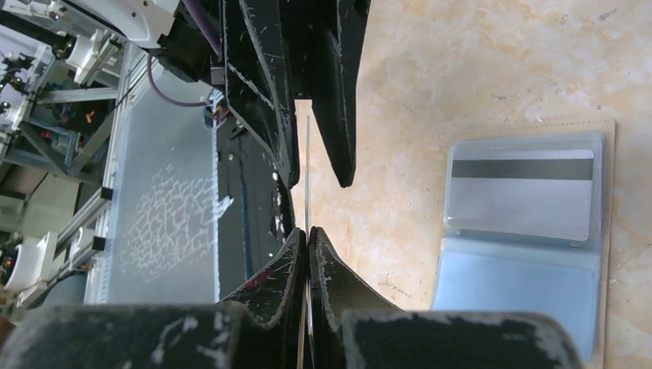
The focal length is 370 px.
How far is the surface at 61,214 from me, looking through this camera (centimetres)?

Roughly 410.9 centimetres

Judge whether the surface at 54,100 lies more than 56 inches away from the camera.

Yes

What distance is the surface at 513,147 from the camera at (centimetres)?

Roughly 25.0 centimetres

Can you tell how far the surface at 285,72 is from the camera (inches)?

Roughly 6.1 inches

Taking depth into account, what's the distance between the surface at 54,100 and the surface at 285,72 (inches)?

Roughly 136.0 inches

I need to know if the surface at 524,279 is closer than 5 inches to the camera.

No

